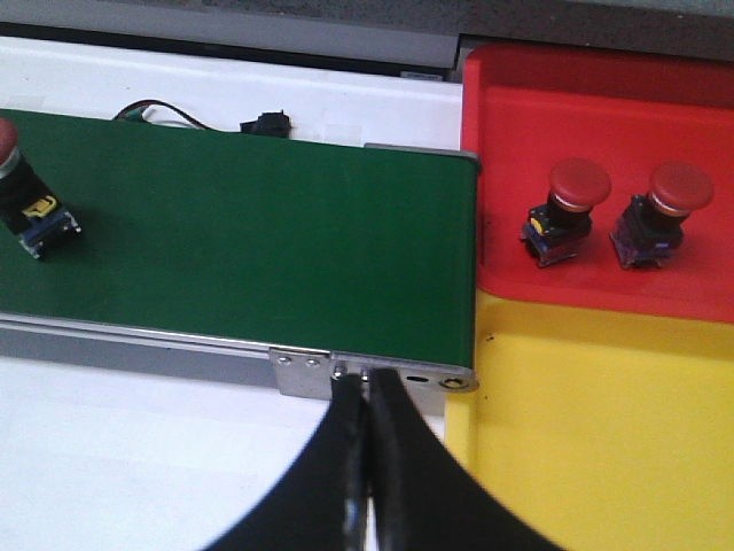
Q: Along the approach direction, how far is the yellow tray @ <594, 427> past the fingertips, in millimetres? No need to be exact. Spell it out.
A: one hundred ninety-three millimetres
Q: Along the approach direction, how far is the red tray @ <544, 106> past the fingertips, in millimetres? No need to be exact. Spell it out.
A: four hundred nineteen millimetres
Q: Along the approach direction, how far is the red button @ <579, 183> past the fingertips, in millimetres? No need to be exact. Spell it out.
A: two hundred forty-nine millimetres
